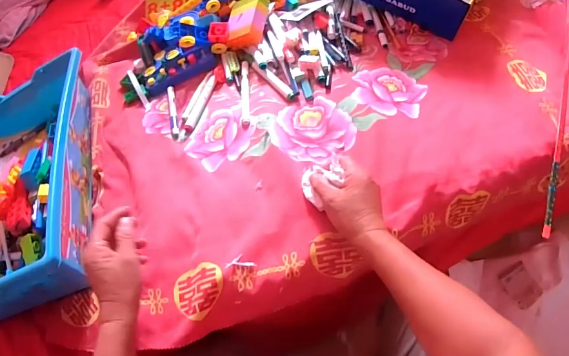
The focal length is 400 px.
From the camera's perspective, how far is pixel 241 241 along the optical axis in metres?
0.491

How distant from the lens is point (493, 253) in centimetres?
87.6

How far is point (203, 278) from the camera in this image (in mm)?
468

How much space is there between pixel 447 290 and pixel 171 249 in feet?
1.149

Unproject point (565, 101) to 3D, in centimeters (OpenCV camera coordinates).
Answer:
(44.5, -13.9, 51.5)

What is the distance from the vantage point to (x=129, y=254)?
370mm

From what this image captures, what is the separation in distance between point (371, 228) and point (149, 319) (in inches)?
12.02

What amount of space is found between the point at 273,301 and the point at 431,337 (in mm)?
214

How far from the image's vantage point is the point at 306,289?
1.569ft

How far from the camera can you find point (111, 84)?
690 mm

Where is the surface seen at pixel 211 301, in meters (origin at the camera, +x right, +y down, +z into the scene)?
(-0.090, 0.146, 0.458)

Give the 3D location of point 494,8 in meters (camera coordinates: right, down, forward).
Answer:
(0.394, -0.346, 0.647)

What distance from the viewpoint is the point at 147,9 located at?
2.570 ft

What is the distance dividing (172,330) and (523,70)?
25.89 inches

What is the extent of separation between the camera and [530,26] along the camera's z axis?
613mm

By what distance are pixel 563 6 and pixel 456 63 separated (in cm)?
37.6

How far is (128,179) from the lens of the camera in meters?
0.581
